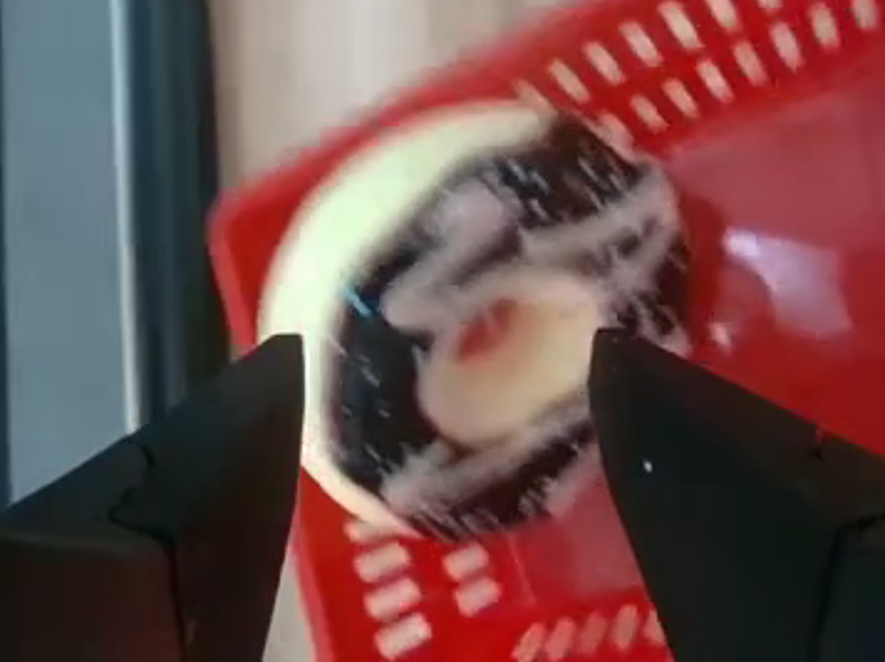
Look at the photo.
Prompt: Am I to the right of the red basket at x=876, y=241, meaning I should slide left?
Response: No

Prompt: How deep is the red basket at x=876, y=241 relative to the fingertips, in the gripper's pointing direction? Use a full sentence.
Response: Only counting the approach direction, the red basket at x=876, y=241 is forward of the fingertip plane by 0.046 metres.

